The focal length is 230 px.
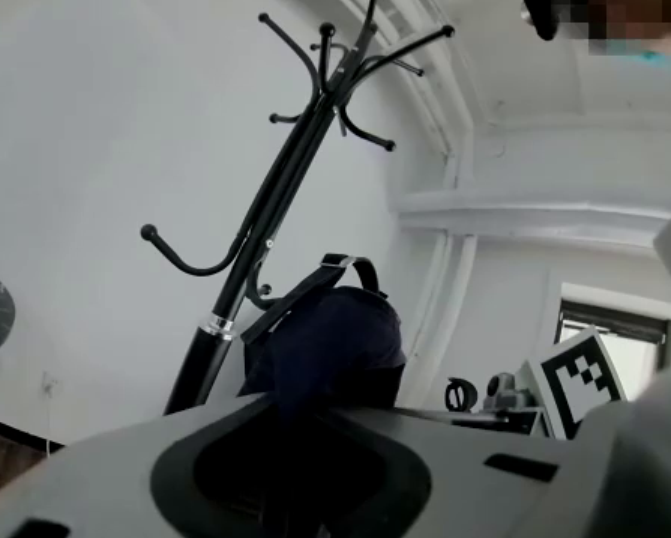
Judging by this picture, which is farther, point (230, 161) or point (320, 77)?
point (230, 161)

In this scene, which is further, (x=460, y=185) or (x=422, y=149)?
(x=422, y=149)

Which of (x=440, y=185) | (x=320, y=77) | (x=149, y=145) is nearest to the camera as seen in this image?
(x=320, y=77)

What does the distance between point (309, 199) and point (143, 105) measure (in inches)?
33.47

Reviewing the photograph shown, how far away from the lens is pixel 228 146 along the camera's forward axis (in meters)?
0.812

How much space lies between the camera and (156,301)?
66.4 centimetres

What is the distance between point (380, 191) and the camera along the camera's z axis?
154.7 centimetres

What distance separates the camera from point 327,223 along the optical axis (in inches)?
48.88

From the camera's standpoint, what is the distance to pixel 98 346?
0.506 meters

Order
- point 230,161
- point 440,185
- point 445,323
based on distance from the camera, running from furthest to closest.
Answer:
1. point 440,185
2. point 445,323
3. point 230,161

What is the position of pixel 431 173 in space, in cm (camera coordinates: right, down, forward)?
(85.6, -82.3, 192.0)

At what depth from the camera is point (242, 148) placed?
0.854 m

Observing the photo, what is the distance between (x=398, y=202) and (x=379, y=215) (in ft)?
0.701

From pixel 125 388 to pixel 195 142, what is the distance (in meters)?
1.034

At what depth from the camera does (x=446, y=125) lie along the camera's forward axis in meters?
1.608

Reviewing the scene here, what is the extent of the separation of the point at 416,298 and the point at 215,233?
130.0 centimetres

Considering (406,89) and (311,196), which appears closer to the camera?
(311,196)

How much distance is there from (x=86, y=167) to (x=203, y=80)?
0.592 m

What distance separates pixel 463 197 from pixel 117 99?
1.746 metres

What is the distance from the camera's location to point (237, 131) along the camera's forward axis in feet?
2.728

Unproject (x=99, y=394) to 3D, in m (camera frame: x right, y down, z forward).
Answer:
(-0.874, 0.487, 0.494)

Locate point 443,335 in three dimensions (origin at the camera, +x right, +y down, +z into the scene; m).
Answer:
(0.667, 0.393, 1.336)

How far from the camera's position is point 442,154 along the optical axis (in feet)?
6.178
